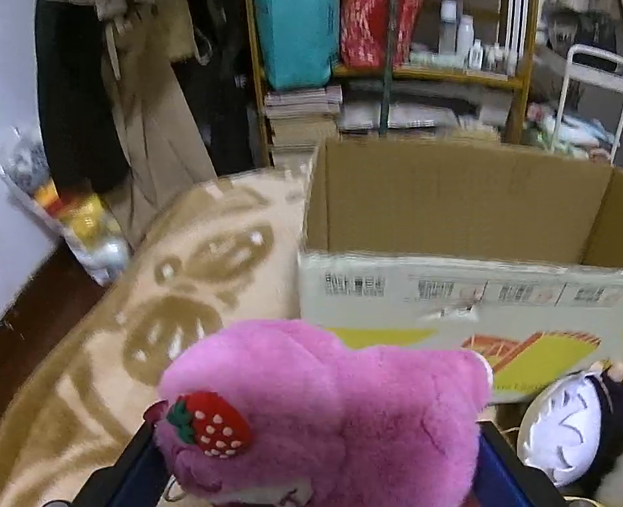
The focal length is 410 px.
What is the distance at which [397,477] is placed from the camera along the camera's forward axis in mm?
85

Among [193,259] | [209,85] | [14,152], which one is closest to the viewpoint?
[193,259]

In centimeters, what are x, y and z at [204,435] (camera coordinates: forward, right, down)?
(8.1, -2.4, 3.9)

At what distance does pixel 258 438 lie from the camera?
0.278 feet

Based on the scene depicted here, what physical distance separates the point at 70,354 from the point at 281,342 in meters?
0.30

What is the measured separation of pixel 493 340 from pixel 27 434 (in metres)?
0.34

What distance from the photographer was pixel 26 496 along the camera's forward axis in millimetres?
198

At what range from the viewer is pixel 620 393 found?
18.7cm

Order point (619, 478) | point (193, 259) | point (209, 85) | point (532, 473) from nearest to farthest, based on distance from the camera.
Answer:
1. point (532, 473)
2. point (619, 478)
3. point (193, 259)
4. point (209, 85)

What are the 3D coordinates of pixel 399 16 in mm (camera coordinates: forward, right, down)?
(830, 199, -562)

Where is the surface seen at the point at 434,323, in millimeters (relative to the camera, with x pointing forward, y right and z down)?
(192, 60, 33)

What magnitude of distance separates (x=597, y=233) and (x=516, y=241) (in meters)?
0.08

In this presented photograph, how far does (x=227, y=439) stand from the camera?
81mm

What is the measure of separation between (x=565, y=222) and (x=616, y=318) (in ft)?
0.48

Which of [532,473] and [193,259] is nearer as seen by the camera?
[532,473]

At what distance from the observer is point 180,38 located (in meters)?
0.86

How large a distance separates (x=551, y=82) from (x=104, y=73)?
1.07m

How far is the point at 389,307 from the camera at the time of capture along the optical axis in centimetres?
18.9

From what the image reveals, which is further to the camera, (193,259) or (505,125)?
(505,125)

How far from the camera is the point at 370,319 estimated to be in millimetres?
195

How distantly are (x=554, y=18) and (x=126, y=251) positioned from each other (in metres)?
1.27

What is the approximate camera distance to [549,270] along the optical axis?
0.530 ft

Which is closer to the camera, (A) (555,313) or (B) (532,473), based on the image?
(B) (532,473)
